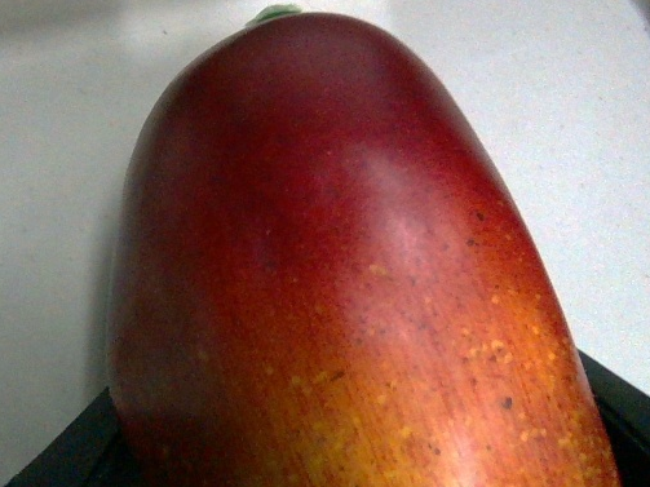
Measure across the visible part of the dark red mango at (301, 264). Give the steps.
Real size ≈ 5.7 cm
Edges: (115, 264), (542, 264)
Apparent size = 542 - 115 = 427 px
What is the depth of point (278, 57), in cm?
7.1
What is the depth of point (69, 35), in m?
0.11
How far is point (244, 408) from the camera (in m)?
0.06
